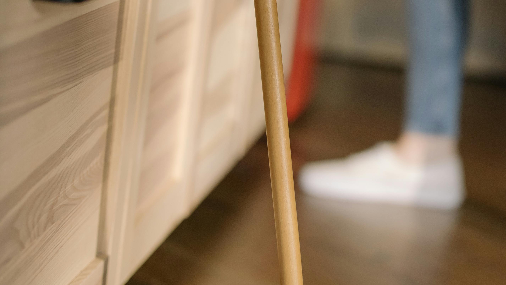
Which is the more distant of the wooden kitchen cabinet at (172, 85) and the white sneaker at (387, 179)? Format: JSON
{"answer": "white sneaker"}
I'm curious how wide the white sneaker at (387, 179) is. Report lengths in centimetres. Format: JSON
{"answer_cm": 9.5}
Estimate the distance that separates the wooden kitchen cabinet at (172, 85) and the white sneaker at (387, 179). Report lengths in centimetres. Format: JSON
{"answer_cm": 63.4}
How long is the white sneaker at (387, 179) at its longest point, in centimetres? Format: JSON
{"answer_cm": 27.5}
